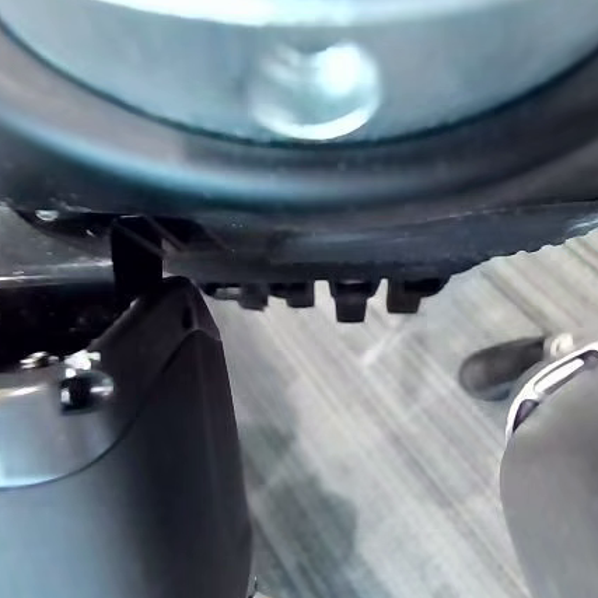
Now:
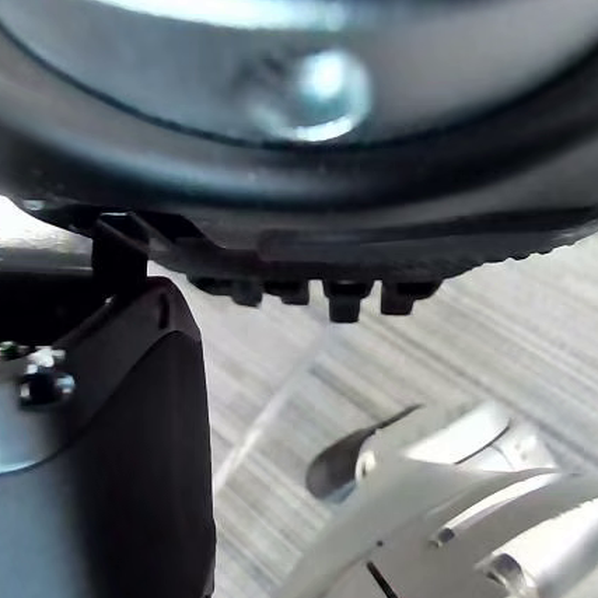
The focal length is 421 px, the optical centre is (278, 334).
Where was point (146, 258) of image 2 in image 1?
on the gripper
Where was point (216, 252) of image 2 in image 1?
on the gripper
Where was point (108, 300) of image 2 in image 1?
on the gripper
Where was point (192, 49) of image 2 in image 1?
moved
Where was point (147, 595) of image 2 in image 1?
on the gripper
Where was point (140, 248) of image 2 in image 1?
on the gripper
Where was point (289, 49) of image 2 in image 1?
moved
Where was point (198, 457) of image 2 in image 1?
on the gripper
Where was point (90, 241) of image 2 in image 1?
moved
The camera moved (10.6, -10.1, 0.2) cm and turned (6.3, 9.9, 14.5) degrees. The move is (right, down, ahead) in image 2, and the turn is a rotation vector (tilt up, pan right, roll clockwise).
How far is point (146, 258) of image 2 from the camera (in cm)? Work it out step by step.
In image 1: it moves with the camera, so can't triangulate
Depth ≈ 6.7 cm
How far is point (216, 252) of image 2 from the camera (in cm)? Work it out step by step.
In image 1: it moves with the camera, so can't triangulate
Depth ≈ 7.5 cm
